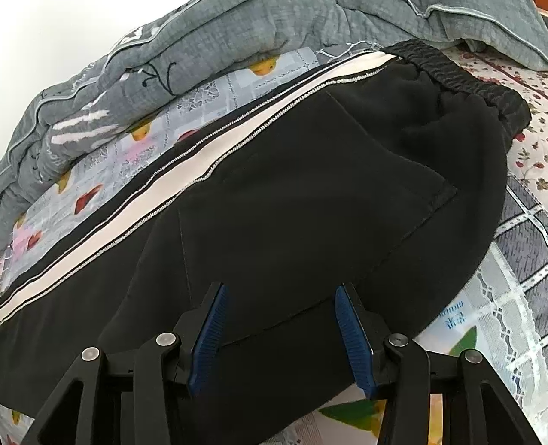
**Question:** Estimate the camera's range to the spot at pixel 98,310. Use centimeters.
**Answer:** The camera is 19.6 cm from the spot at pixel 98,310.

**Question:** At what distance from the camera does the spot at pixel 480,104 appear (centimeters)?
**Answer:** That's 12.0 cm.

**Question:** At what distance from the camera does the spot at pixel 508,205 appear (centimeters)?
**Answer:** I'd say 12.0 cm.

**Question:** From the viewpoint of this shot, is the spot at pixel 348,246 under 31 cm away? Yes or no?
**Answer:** yes

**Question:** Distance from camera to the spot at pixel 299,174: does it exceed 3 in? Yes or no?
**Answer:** yes

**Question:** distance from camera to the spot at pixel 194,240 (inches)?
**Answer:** Roughly 7.3 in from the viewpoint.

